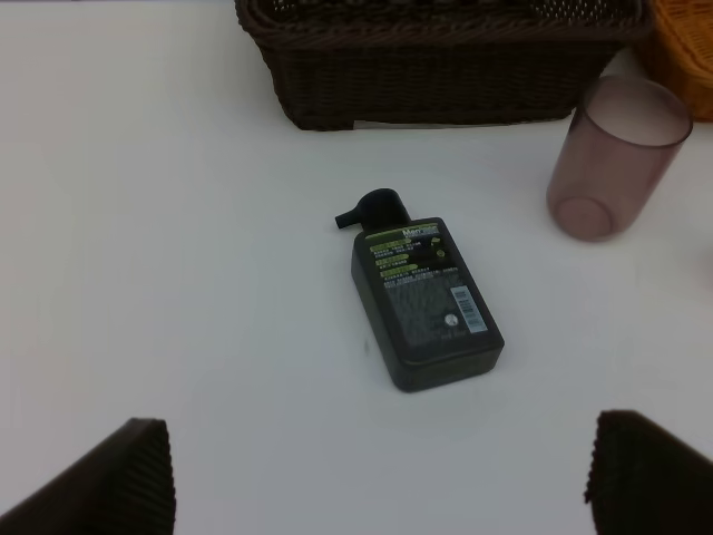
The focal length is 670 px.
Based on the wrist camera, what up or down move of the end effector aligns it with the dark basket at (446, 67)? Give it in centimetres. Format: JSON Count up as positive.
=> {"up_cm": 1.9}
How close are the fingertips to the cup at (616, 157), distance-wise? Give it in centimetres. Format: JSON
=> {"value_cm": 33.9}
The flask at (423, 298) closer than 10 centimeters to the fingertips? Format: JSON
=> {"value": false}
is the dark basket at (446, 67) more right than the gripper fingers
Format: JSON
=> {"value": true}
